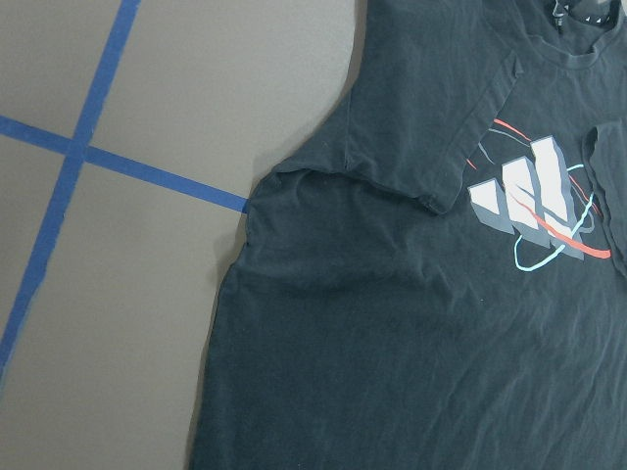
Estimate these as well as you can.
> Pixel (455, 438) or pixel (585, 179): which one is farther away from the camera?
pixel (585, 179)
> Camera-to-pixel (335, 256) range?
0.327 metres
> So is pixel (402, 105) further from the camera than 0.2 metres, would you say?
yes
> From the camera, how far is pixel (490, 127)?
0.416 metres
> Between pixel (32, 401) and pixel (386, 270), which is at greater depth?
pixel (386, 270)
